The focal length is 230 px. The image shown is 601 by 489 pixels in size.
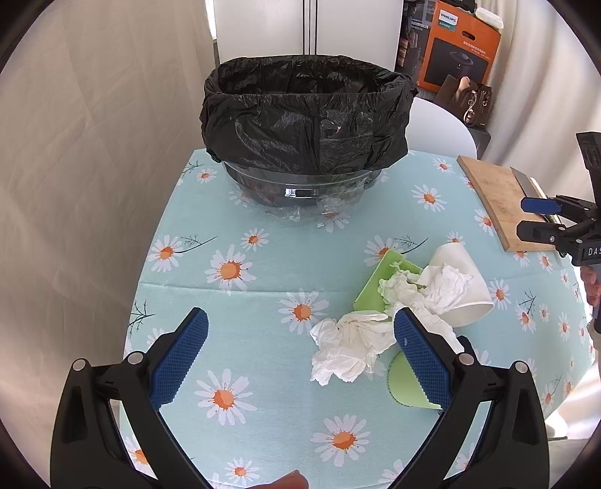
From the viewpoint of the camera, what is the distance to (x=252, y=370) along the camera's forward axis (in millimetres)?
215

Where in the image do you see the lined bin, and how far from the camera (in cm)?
[304, 124], 16.9 cm

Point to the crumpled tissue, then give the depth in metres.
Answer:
[348, 348], 0.192 metres

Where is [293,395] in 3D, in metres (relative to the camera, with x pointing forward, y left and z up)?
(0.201, 0.006, -0.154)

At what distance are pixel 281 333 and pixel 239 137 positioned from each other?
20.2 cm

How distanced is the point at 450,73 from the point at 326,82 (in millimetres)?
1018

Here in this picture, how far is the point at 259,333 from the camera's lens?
9.37 inches

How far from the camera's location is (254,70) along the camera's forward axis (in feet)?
0.908

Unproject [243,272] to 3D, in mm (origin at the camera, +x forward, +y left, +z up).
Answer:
(279, 70, -34)

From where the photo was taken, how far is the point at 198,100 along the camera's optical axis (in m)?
0.797

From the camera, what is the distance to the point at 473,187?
378 mm

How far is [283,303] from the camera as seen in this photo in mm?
258

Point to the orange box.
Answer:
(460, 49)

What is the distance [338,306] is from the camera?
10.05 inches

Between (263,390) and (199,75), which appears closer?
(263,390)

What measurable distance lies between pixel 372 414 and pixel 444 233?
27.6 centimetres

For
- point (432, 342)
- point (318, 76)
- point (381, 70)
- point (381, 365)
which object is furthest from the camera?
point (318, 76)

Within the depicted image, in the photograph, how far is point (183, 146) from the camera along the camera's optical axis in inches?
28.92

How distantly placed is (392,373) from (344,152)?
0.225 meters

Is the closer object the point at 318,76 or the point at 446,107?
the point at 318,76
